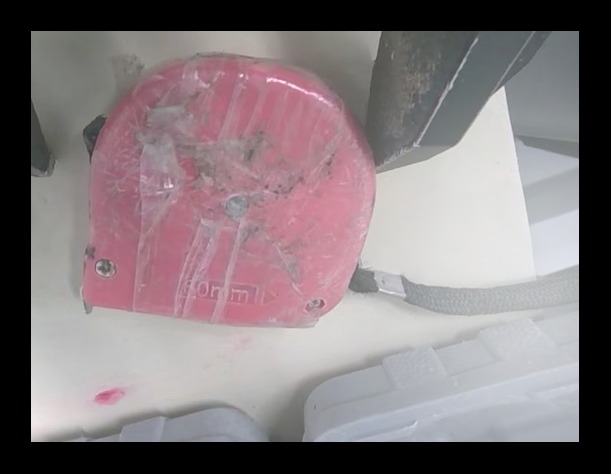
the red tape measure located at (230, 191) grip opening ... 56 millimeters
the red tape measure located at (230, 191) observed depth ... 85 millimeters
